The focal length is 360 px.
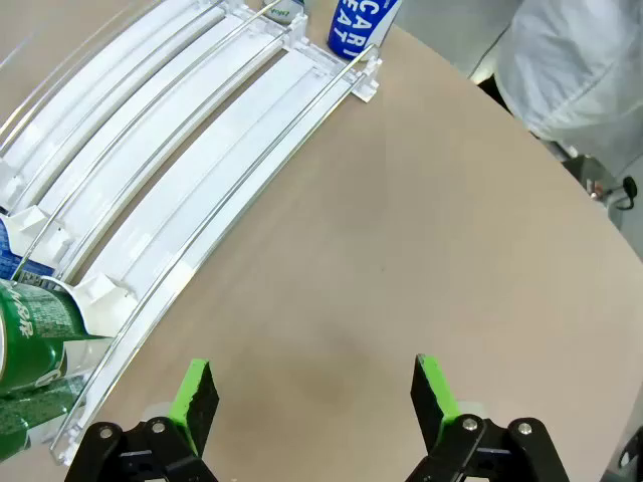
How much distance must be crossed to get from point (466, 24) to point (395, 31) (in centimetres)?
172.1

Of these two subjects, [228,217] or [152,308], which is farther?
[228,217]

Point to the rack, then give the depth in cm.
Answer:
(202, 192), 24.6 cm

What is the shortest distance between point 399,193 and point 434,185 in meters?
0.034

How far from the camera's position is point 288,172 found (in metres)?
0.267

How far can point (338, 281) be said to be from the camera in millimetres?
258

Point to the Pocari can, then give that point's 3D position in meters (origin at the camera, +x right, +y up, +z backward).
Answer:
[357, 24], at (0.029, 0.187, -0.260)

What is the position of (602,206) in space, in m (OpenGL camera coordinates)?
(0.879, 0.140, -0.897)

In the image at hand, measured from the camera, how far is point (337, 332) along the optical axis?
0.251 metres

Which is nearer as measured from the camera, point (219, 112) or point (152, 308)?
point (152, 308)

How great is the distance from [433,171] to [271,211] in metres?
0.138

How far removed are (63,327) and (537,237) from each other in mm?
363

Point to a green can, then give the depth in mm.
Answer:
(35, 336), 116 mm

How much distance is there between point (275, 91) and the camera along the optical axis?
27.3 centimetres

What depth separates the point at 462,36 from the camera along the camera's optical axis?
152.2 centimetres

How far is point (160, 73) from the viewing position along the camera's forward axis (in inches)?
10.27

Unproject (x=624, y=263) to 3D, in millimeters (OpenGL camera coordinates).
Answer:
(352, -15, -319)

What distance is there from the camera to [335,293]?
0.840ft

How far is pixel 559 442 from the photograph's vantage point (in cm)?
26.4

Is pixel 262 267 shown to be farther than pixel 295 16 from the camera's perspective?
No
